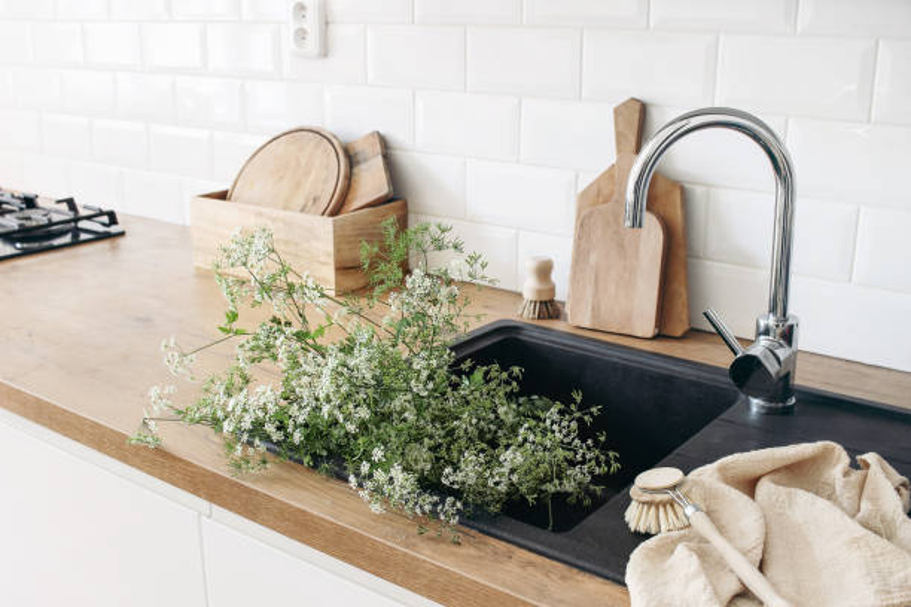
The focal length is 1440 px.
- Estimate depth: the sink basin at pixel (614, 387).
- The camera is 185.8 centimeters from the sink basin at pixel (614, 387).
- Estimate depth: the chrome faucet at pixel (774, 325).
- The camera is 167.1 centimeters from the chrome faucet at pixel (774, 325).
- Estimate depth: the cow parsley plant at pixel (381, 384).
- The camera is 155.7 centimeters from the cow parsley plant at pixel (381, 384).
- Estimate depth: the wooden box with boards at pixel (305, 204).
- The camera is 215.4 centimeters from the wooden box with boards at pixel (305, 204).
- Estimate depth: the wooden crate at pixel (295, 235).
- The camera is 209.1 centimeters from the wooden crate at pixel (295, 235).
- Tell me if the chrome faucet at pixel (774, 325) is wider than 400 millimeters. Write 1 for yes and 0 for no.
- 0
